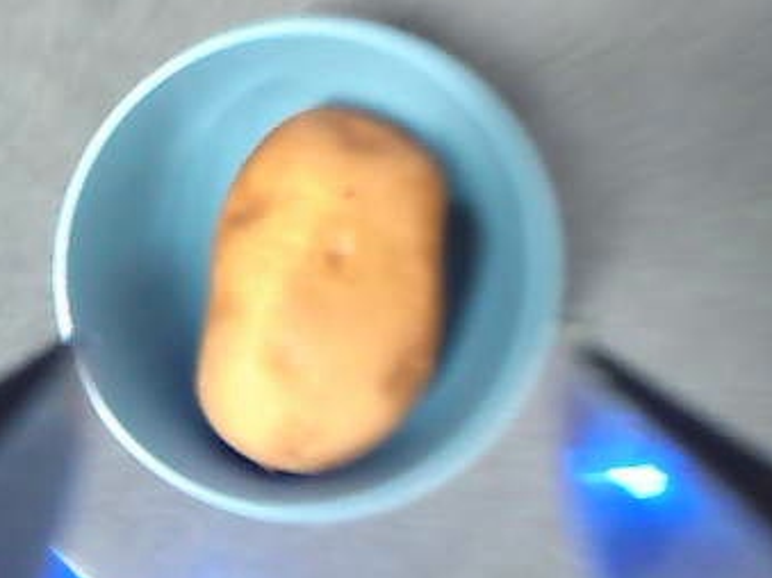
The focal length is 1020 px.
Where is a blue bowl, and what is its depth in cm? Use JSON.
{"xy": [160, 164], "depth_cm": 27.0}
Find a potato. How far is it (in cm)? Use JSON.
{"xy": [326, 299], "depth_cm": 24.8}
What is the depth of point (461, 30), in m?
0.303
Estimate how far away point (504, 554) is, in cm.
29.8
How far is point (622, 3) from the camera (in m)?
0.303
